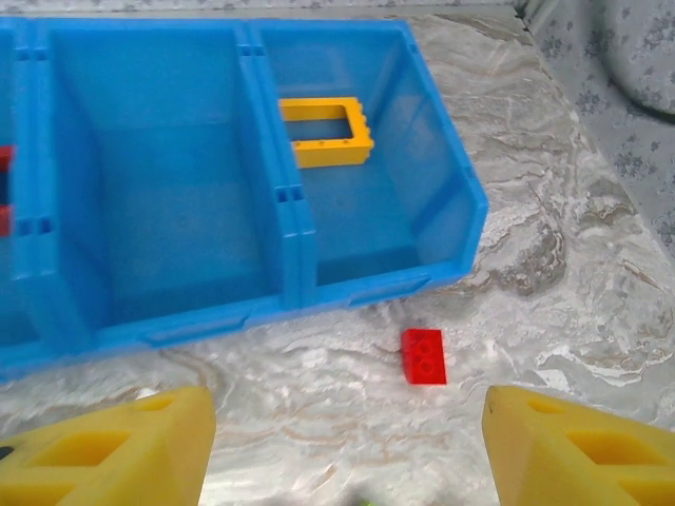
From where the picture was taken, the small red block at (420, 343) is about 35.8cm away.
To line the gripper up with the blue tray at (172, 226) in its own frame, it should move 15.7cm left and 6.5cm down.
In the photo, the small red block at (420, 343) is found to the right of the gripper.
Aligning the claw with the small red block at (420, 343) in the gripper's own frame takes 6.3cm right and 15.3cm down.
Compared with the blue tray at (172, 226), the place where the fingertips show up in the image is lower.
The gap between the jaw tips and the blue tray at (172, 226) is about 32.1cm.
